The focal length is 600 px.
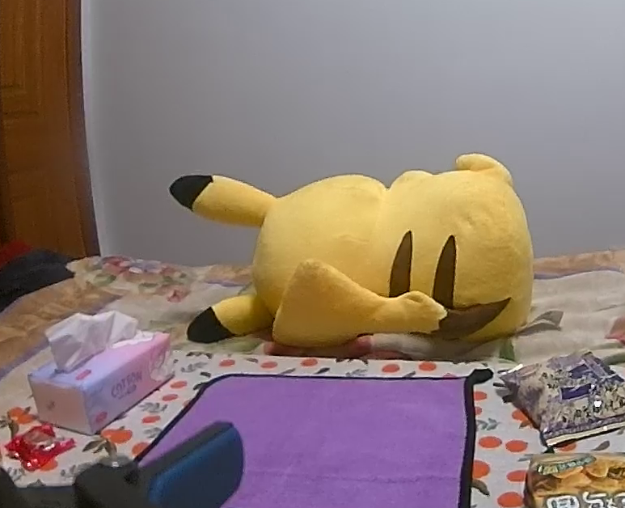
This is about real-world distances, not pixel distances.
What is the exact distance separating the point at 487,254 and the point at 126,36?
177.7cm

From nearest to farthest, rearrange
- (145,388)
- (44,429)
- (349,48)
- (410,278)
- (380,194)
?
(44,429) → (145,388) → (410,278) → (380,194) → (349,48)

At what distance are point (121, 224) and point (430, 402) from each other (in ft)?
6.041

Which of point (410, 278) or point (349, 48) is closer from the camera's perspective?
point (410, 278)

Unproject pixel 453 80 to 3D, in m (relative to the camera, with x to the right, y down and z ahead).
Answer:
(0.409, -0.525, 1.713)

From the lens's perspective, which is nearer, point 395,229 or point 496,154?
point 395,229

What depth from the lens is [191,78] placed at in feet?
6.466

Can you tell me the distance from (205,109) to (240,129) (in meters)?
0.148

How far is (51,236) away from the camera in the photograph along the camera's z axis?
195.3 centimetres

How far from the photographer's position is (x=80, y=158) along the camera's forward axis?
82.18 inches

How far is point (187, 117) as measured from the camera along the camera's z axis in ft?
6.579

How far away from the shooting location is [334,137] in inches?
73.48

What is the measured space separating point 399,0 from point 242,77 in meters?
0.561

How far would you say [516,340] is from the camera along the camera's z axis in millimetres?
753

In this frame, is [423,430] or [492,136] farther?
[492,136]

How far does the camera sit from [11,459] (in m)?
0.520

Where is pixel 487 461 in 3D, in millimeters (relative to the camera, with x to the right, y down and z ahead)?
(140, 172, 460)

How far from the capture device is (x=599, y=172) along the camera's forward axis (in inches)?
64.33

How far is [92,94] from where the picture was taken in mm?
2112

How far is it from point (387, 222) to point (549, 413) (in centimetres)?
36.4

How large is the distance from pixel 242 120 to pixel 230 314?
3.913 ft

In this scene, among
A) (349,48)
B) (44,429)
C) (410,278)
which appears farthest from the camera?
(349,48)

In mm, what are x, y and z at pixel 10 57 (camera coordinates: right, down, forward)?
(-1018, -637, 1717)
